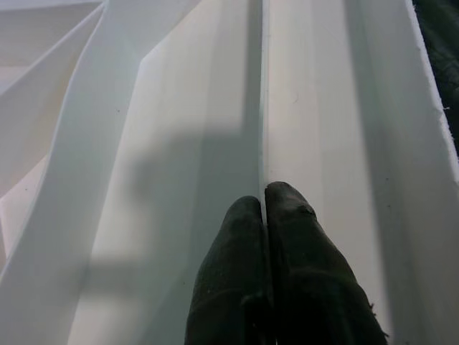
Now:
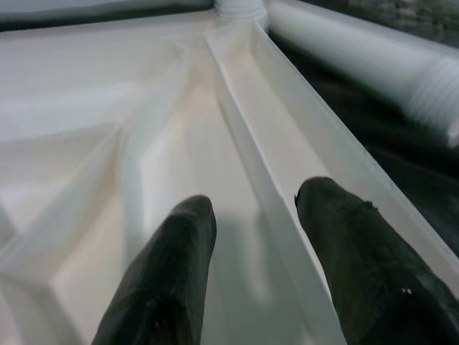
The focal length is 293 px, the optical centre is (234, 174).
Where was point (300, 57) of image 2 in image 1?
out of view
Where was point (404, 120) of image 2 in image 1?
out of view
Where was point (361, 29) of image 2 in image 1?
out of view
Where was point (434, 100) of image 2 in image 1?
out of view
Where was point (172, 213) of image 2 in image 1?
on the gripper
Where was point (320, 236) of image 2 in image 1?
on the gripper
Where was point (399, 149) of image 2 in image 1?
out of view
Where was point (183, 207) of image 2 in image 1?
on the gripper
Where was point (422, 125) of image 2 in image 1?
out of view
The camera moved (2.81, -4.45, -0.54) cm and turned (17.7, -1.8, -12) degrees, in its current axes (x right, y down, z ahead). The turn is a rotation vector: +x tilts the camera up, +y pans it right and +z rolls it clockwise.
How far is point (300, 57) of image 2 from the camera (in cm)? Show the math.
Match in image 1: out of view, so can't triangulate
Depth ≈ 28.1 cm
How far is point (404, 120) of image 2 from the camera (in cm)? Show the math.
Match in image 1: out of view, so can't triangulate
Depth ≈ 20.6 cm
